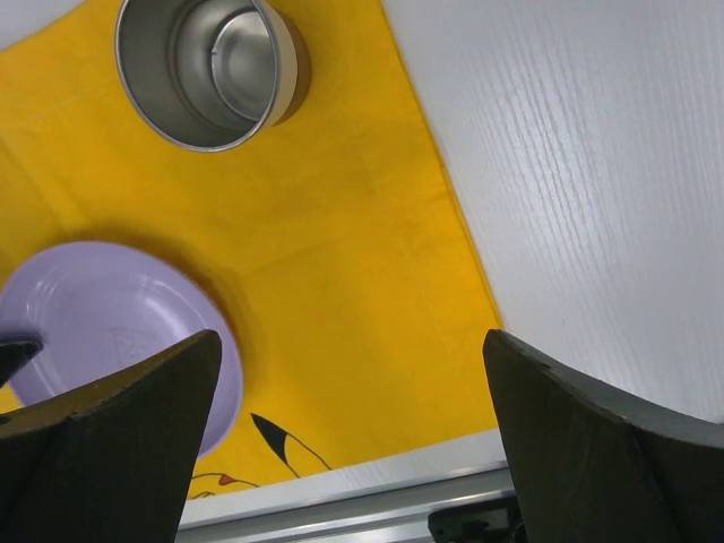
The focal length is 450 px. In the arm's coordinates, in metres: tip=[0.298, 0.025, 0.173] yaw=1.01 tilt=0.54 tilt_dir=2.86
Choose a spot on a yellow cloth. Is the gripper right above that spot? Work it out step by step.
Yellow cloth: pixel (322, 232)
Spot straight below the gripper: (391, 223)
Offset right in the image ≈ -0.047 m
Offset up in the image ≈ -0.008 m
Image right, in the arm's axes = (cos(yaw), sin(yaw)) = (cos(1.01), sin(1.01)) = (0.532, 0.847)
Image up, in the arm's axes = (-sin(yaw), cos(yaw)) = (-0.847, 0.532)
Move = offset right × image right + offset up × image up = -0.047 × (0.532, 0.847) + (-0.008) × (-0.847, 0.532) = (-0.018, -0.044) m
Target = tip + move = (0.298, 0.025) + (-0.018, -0.044) = (0.280, -0.019) m
Length of the move = √((-0.018)² + (-0.044)²) = 0.048 m
Lined up (within 0.02 m)? 0.048 ≥ 0.02, so no
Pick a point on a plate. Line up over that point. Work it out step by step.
Plate: pixel (106, 306)
Spot straight below the gripper: (391, 223)
Offset right in the image ≈ -0.223 m
Offset up in the image ≈ -0.077 m
Image right, in the arm's axes = (cos(yaw), sin(yaw)) = (cos(1.01), sin(1.01)) = (0.532, 0.847)
Image up, in the arm's axes = (-sin(yaw), cos(yaw)) = (-0.847, 0.532)
Move = offset right × image right + offset up × image up = -0.223 × (0.532, 0.847) + (-0.077) × (-0.847, 0.532) = (-0.053, -0.230) m
Target = tip + move = (0.298, 0.025) + (-0.053, -0.230) = (0.245, -0.205) m
Length of the move = √((-0.053)² + (-0.230)²) = 0.236 m
Lined up to begin with (within 0.02 m)? 0.236 ≥ 0.02, so no
